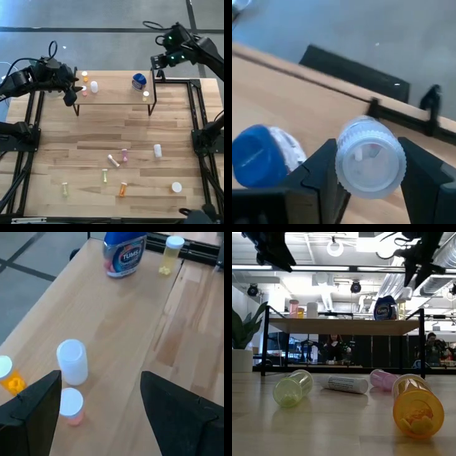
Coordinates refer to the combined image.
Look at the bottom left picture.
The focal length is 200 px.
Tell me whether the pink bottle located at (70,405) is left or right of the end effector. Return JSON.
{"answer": "left"}
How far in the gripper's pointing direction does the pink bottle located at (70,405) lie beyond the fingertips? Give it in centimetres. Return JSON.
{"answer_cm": 5.8}
